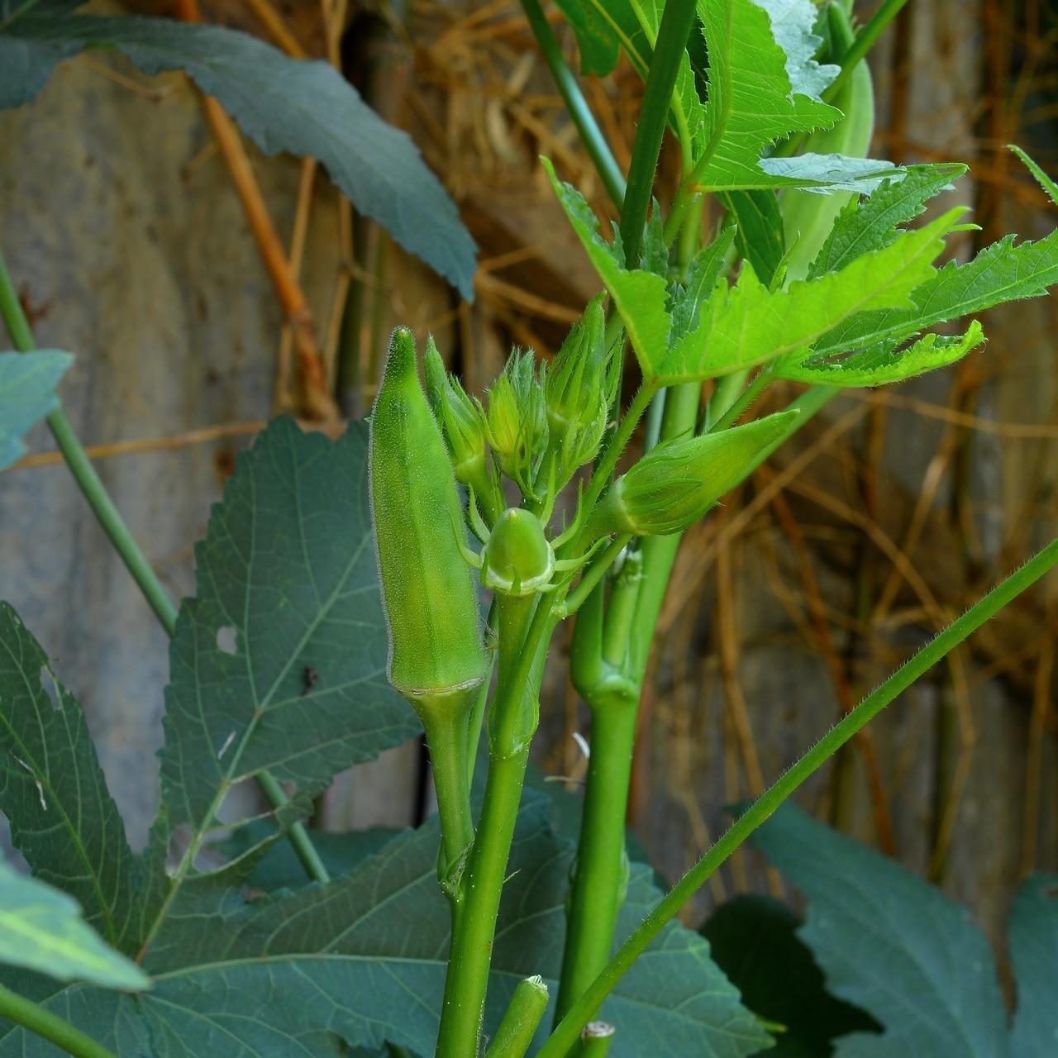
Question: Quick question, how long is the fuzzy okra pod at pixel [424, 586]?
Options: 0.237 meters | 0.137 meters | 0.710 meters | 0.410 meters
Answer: 0.137 meters

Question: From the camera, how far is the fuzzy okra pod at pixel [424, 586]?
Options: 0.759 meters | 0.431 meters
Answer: 0.431 meters

